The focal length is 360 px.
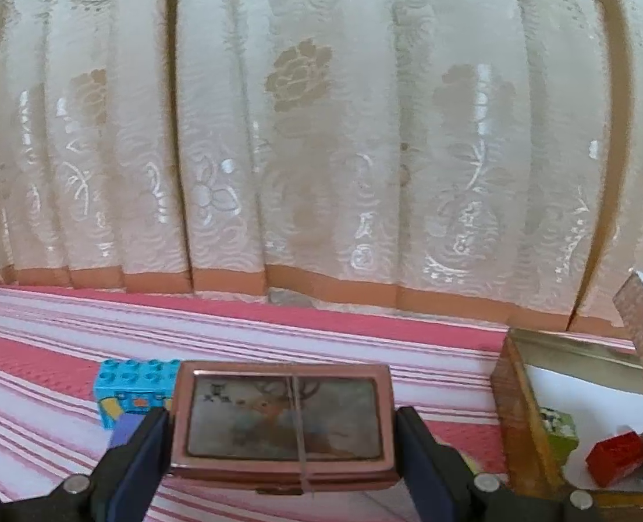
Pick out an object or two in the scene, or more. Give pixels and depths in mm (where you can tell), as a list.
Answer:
- flat pink metal case (282, 424): 98 mm
- red block (615, 460)
- blue brick (135, 385): 191 mm
- striped table (2, 388): 202 mm
- green block (557, 428): 183 mm

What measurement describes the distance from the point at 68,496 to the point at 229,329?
301 millimetres

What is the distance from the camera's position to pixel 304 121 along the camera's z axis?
36.4 centimetres

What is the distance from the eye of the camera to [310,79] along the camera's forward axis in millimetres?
343

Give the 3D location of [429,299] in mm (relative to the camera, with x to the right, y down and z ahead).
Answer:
(133, 44, 420)

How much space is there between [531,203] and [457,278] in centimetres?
13.9

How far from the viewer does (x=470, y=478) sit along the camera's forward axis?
7.1 centimetres

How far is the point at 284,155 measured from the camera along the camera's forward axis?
38.7cm

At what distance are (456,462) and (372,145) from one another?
318 mm

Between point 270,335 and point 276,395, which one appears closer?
point 276,395

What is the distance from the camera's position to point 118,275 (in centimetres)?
41.1

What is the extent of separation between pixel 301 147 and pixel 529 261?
1.016 ft

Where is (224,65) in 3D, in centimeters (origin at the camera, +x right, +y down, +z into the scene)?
(-9.0, -20.4, 31.5)

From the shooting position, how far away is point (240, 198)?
1.211 feet

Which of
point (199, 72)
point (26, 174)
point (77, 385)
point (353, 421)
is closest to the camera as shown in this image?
point (353, 421)

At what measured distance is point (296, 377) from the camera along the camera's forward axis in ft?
0.361

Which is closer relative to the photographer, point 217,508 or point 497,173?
point 217,508

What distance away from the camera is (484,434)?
0.230 metres
